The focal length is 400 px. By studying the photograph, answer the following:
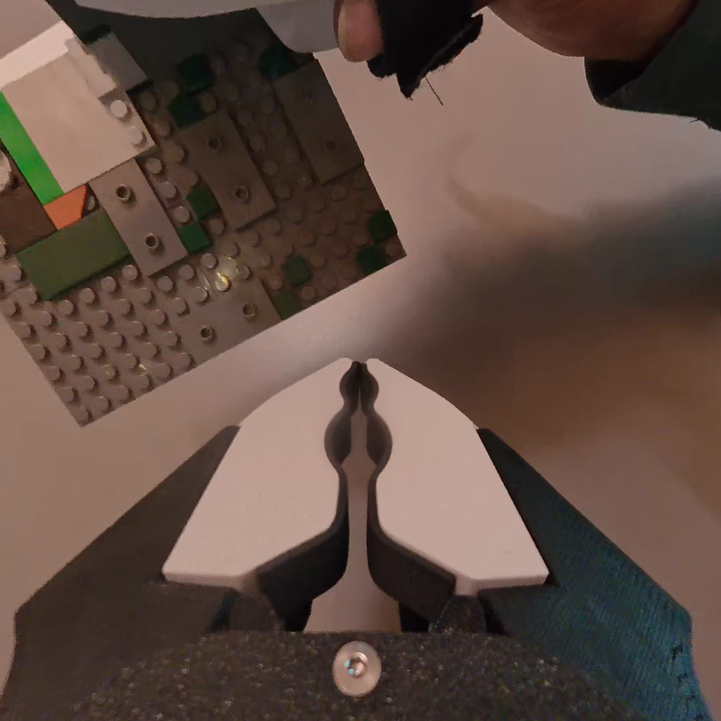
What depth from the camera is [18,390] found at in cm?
25.0

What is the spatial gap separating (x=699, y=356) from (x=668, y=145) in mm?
136

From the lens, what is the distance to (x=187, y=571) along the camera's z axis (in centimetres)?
6.1

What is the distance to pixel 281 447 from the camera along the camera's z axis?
88mm

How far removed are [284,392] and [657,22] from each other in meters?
0.17

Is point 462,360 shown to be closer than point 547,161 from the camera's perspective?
Yes

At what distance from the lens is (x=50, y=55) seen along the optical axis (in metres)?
0.34

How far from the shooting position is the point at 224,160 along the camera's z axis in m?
0.13

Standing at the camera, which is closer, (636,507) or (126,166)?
(126,166)

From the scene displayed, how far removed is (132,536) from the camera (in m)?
0.07

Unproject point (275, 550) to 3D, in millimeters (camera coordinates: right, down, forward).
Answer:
(-14, 32, 64)

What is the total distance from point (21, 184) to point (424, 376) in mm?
182

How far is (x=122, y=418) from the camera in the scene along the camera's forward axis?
23.7 cm

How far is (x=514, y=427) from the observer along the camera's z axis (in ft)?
0.69

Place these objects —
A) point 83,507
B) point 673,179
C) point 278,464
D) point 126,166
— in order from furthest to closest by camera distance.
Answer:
point 673,179 > point 83,507 > point 126,166 > point 278,464

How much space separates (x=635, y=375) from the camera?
0.697ft

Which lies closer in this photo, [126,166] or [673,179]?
[126,166]

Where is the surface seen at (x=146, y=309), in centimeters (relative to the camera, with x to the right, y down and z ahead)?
(-7.2, -1.6, 13.7)

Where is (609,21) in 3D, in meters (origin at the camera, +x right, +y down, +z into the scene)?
(0.080, -0.108, 0.138)

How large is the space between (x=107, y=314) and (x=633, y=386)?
0.794 ft

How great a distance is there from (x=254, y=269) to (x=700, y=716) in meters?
0.14

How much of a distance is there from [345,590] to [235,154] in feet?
0.63

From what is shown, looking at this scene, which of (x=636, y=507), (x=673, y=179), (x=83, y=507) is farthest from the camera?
(x=673, y=179)
